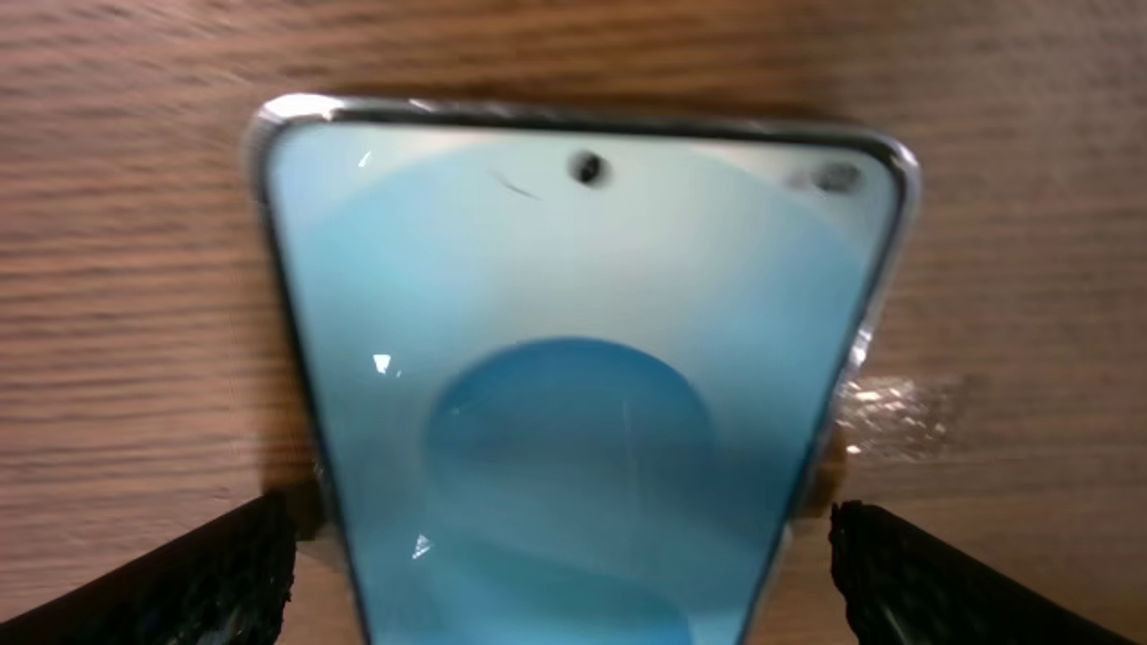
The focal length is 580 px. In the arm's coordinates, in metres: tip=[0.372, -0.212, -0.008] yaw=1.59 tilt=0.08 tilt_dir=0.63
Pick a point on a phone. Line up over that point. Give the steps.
Phone: pixel (583, 283)
Spot straight below the gripper: (568, 529)
Offset right in the picture: about 0.001 m
Offset up in the picture: about 0.047 m
Picture right, in the arm's axes = (cos(yaw), sin(yaw)) = (cos(1.59), sin(1.59)) = (-0.019, 1.000)
Picture up, in the arm's axes = (-sin(yaw), cos(yaw)) = (-1.000, -0.019)
Move = offset right * picture right + offset up * picture up = 0.001 * (-0.019, 1.000) + 0.047 * (-1.000, -0.019) = (-0.047, 0.000) m
Target = tip + move = (0.372, -0.212) + (-0.047, 0.000) = (0.325, -0.212) m
Length of the move = sqrt((-0.047)^2 + 0.000^2) = 0.047 m
Already lined up (within 0.02 m)? 0.047 >= 0.02, so no
